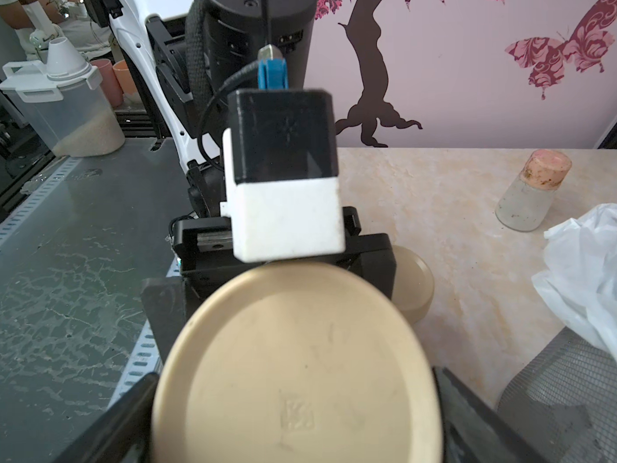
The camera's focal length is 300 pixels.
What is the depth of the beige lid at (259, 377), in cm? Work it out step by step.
Physical span ≈ 7.8 cm
Endpoints: (160, 377), (432, 377)
Apparent span = 432 − 160 = 272 px
Distance from the camera = focal length × physical span ÷ apparent span = 300 × 7.8 ÷ 272 = 8.6 cm
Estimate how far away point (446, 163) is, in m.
0.61
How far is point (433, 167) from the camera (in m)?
0.61
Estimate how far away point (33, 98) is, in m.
0.59
